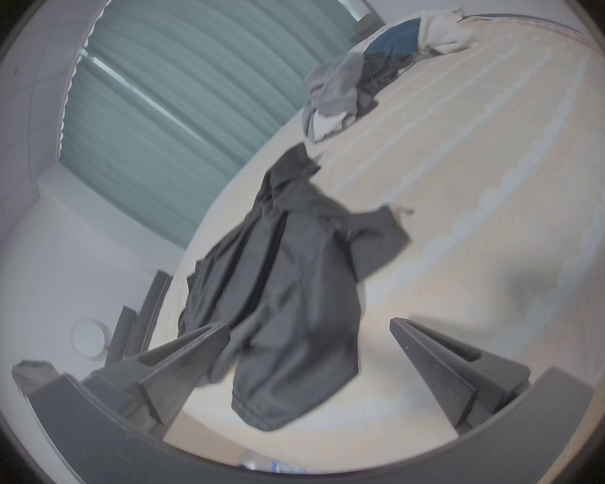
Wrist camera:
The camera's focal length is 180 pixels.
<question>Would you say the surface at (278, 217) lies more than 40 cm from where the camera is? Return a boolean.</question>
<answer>false</answer>
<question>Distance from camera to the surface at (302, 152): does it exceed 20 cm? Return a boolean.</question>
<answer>true</answer>
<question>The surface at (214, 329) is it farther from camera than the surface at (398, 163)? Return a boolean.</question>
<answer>false</answer>
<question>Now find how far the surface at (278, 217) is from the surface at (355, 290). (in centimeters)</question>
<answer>17.6 cm</answer>
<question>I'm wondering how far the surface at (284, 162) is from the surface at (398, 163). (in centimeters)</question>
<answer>18.8 cm</answer>
